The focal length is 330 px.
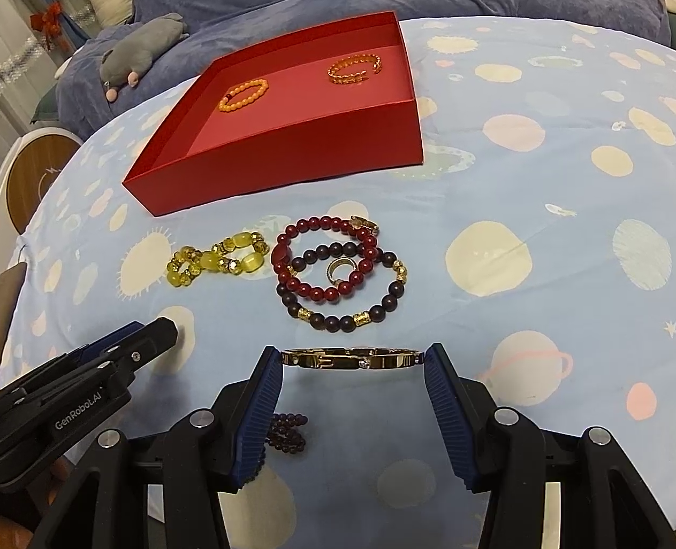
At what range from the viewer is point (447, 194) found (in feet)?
0.627

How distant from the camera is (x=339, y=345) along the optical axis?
163 millimetres

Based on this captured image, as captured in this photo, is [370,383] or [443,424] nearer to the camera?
[443,424]

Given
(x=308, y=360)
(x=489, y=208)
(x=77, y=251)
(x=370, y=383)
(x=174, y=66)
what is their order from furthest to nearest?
(x=174, y=66) > (x=77, y=251) > (x=489, y=208) > (x=370, y=383) > (x=308, y=360)

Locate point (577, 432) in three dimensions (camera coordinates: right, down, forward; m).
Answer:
(0.104, 0.070, 0.105)

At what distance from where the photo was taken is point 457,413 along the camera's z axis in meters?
0.081

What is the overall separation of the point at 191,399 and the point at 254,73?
394 millimetres

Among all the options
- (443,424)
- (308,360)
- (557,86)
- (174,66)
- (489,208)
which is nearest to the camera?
(443,424)

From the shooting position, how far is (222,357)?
179 mm

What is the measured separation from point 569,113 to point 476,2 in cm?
72.1

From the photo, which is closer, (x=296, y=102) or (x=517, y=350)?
(x=517, y=350)

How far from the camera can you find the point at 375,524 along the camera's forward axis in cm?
11.3

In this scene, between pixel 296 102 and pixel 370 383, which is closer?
pixel 370 383

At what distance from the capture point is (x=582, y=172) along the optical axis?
170mm

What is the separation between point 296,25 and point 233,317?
895mm

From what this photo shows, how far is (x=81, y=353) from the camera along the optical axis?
15.9 centimetres

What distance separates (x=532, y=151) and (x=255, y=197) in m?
0.205

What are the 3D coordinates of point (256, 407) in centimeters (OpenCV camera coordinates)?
(-2.4, 3.8, 8.9)

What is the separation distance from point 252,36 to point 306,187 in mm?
861

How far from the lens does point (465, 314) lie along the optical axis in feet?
0.496

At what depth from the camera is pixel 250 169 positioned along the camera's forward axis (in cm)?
22.1

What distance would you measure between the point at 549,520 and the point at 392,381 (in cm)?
10.1

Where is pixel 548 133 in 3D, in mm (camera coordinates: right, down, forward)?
(156, -106, 195)
